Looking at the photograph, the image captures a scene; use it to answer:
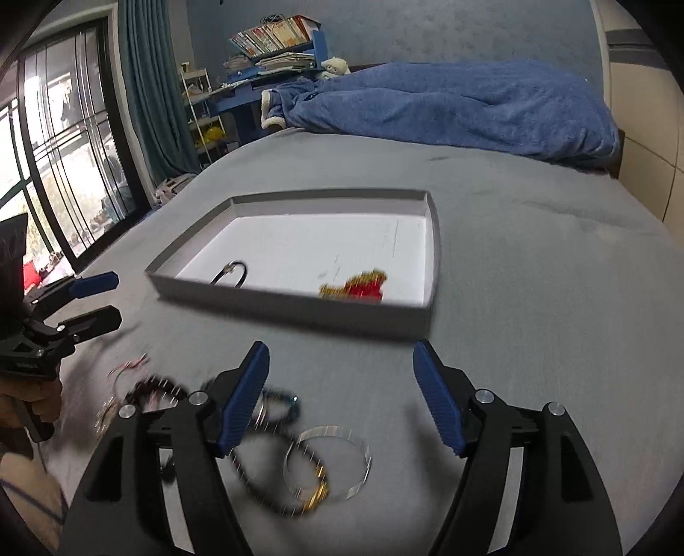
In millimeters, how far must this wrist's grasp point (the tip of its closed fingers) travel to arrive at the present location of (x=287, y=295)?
71

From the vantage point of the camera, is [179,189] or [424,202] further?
[179,189]

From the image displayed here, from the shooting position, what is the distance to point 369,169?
0.502m

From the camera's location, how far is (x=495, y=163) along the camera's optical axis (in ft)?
1.675

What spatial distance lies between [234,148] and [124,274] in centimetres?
185.5

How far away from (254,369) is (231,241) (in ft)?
0.906

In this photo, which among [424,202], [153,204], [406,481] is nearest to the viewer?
[406,481]

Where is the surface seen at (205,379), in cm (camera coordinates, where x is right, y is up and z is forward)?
(-10.2, -7.6, 17.3)

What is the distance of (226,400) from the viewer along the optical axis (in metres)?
0.073

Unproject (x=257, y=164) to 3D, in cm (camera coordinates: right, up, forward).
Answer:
(-22.7, 32.5, 66.0)

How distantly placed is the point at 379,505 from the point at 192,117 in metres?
2.465

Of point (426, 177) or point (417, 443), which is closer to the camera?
point (417, 443)

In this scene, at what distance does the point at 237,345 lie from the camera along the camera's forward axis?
0.197 m

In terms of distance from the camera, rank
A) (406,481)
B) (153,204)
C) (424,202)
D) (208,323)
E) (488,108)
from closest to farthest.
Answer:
(406,481) → (208,323) → (424,202) → (488,108) → (153,204)

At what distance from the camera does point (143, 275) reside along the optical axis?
11.92 inches

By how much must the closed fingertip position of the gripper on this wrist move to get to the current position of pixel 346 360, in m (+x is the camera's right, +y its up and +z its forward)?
(0.004, -0.019, 0.048)

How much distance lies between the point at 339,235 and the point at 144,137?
2.011 m

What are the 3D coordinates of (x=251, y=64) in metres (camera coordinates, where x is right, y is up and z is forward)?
(-0.613, 1.502, 1.285)

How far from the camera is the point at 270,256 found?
288mm

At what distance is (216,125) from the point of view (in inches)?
71.95

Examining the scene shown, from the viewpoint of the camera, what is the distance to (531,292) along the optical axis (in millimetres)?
198

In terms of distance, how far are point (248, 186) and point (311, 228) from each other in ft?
0.953

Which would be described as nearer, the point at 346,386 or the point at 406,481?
the point at 406,481

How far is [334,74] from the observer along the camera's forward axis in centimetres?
127.0

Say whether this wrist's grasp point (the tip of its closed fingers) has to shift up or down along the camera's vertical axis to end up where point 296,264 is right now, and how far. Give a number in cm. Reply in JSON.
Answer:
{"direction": "up", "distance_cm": 5.3}

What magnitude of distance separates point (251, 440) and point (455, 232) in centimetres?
29.1

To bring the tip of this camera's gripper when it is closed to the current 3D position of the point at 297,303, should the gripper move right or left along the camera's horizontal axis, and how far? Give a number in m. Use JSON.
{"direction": "left", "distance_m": 0.031}
